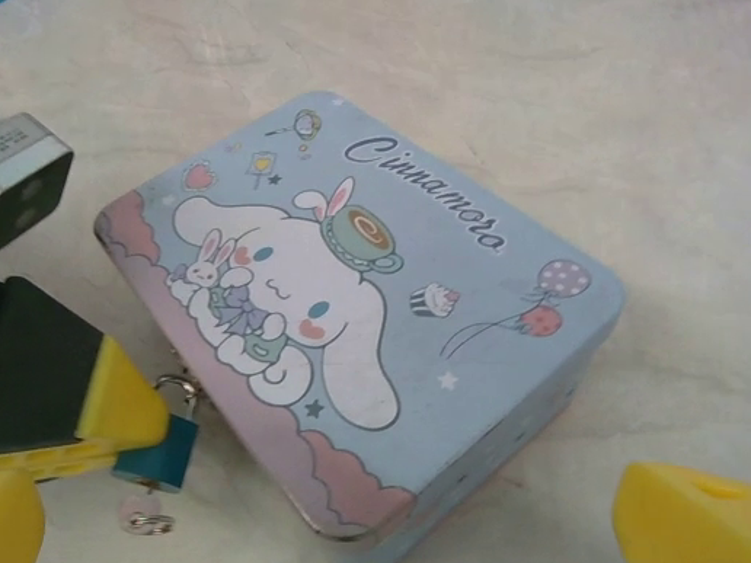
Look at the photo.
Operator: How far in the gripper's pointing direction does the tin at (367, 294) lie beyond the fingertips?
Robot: 10.9cm
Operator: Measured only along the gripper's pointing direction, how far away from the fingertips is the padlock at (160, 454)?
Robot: 8.0cm
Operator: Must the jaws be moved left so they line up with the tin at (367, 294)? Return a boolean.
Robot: False
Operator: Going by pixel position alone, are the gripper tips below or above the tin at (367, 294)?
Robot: Below
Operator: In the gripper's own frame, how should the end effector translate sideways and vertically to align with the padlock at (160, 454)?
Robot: 5.5cm left, 6.6cm down
